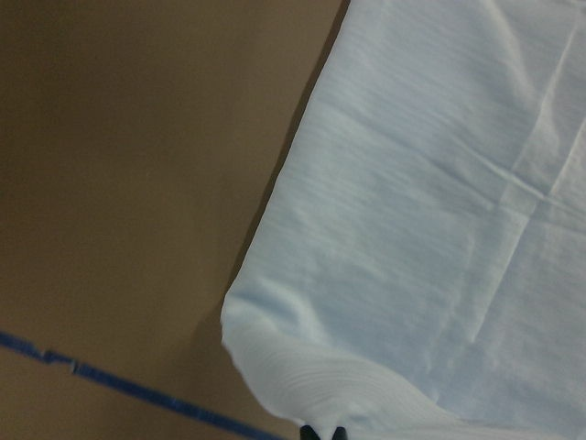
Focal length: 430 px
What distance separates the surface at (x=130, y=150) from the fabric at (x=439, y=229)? 24.7 cm.
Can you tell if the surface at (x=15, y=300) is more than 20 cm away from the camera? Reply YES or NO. YES.
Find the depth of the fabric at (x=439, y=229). 34.3 cm.
